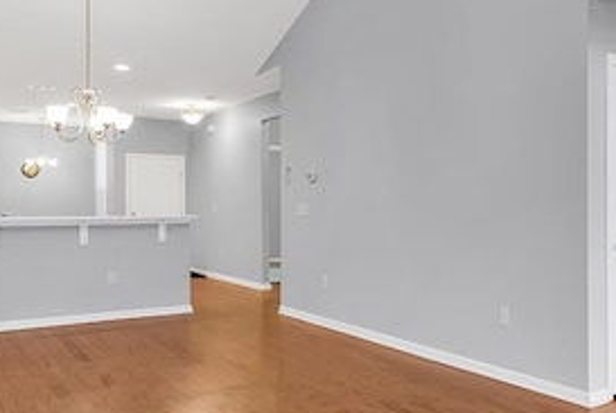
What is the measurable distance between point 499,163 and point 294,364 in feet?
6.63

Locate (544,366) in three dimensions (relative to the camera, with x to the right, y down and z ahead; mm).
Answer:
(1438, 968, 3859)

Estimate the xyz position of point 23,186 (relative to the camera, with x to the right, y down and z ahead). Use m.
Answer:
(-4.81, -0.34, 11.47)

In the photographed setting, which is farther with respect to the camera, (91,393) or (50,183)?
(50,183)

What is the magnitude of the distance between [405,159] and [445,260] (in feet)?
2.95

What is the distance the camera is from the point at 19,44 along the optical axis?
6990 mm

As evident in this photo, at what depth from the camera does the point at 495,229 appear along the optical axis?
4.21 m

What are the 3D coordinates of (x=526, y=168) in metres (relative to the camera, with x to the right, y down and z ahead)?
(1.37, -0.24, 3.98)

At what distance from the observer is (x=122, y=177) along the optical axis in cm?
1118

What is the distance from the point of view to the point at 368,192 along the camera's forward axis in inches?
218

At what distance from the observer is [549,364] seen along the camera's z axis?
3830 mm

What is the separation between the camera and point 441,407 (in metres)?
3.66

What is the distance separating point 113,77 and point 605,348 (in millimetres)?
6546

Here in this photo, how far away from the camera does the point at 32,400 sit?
3.92 m

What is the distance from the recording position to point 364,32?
562cm

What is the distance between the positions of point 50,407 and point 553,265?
301 cm

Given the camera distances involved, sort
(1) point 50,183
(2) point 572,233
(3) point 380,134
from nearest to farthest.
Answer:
(2) point 572,233
(3) point 380,134
(1) point 50,183

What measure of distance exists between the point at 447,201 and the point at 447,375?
1.20 metres

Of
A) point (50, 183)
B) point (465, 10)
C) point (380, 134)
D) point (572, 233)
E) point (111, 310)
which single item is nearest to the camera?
point (572, 233)

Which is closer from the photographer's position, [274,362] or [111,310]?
[274,362]

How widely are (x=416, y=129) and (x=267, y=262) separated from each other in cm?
460

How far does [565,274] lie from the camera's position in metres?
3.72

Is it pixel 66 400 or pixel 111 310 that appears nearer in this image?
pixel 66 400
